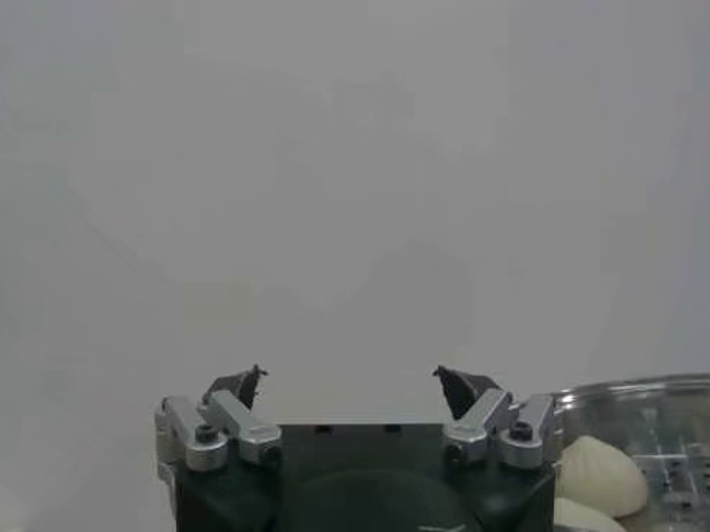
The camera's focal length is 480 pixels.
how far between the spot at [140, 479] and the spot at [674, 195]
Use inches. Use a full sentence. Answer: The distance of the spot at [140, 479] from the spot at [674, 195] is about 26.0 inches.
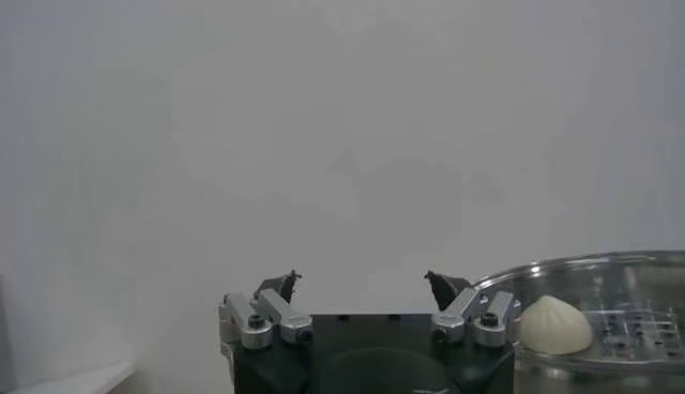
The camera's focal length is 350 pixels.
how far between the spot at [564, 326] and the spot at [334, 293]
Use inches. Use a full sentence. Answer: The distance of the spot at [564, 326] from the spot at [334, 293] is about 15.1 inches.
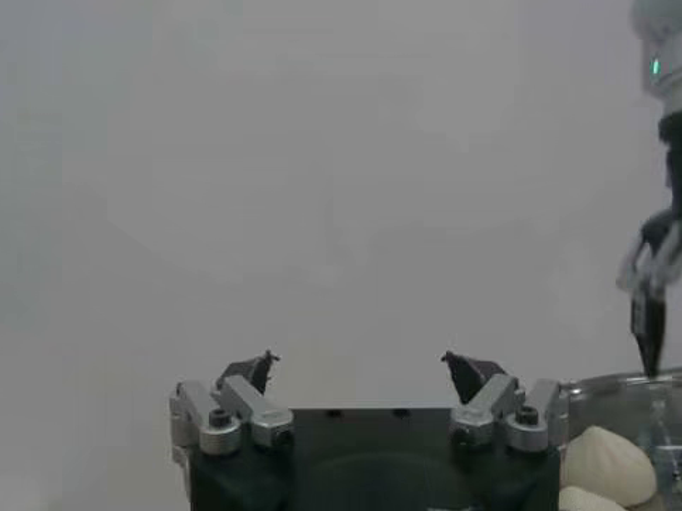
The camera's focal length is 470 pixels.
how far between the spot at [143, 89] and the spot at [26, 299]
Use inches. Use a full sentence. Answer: The distance of the spot at [143, 89] from the spot at [26, 299] is about 13.5 inches.
